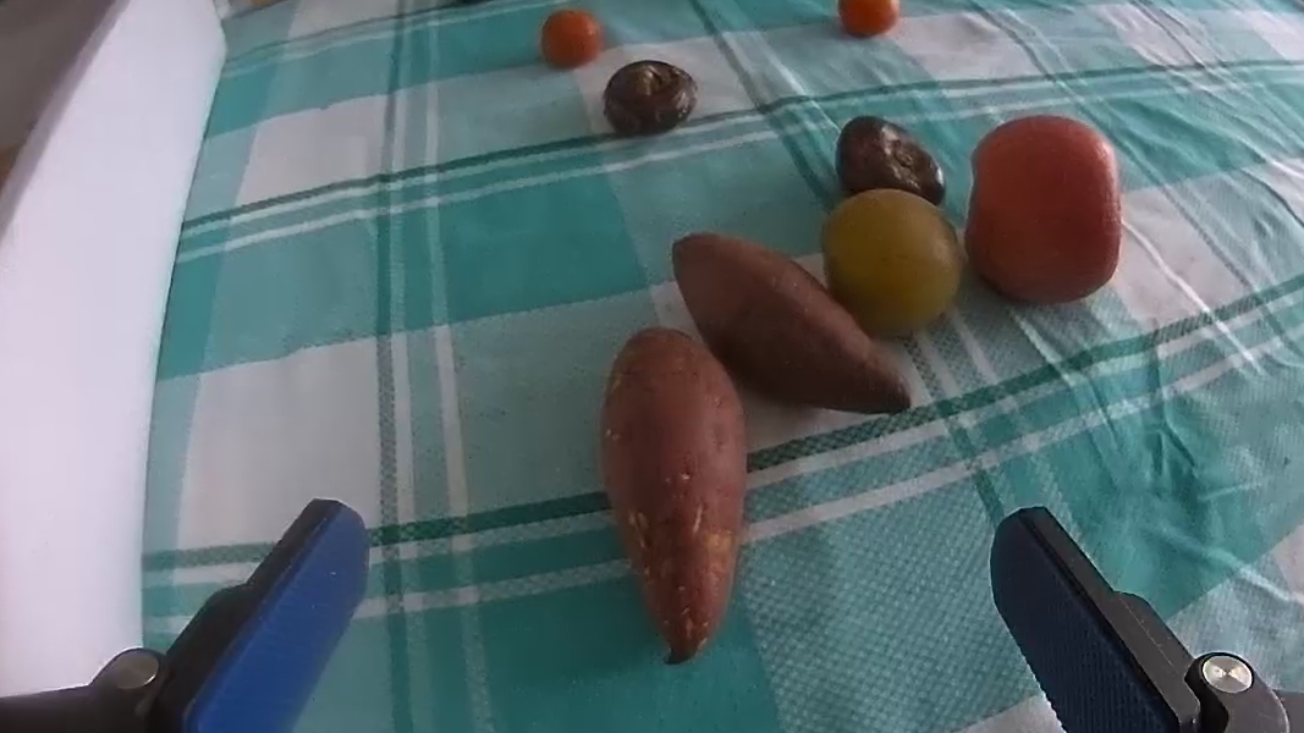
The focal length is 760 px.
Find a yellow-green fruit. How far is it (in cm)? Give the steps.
Position in the image: (891, 253)
Endpoints: (840, 204), (941, 312)
Size in the image = √((941 − 840)² + (312 − 204)²) = 148 px
Real size ≈ 4.8 cm
Depth = focal length × real size ÷ size in the image = 760 × 4.8 ÷ 148 = 24.6 cm
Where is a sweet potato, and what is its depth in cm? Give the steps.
Position in the image: (673, 424)
Endpoints: (608, 495), (743, 495)
Size in the image = 743 − 608 = 135 px
Real size ≈ 3.6 cm
Depth = focal length × real size ÷ size in the image = 760 × 3.6 ÷ 135 = 20.3 cm
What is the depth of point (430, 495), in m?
0.220
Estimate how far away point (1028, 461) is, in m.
0.219
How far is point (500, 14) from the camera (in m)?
0.433
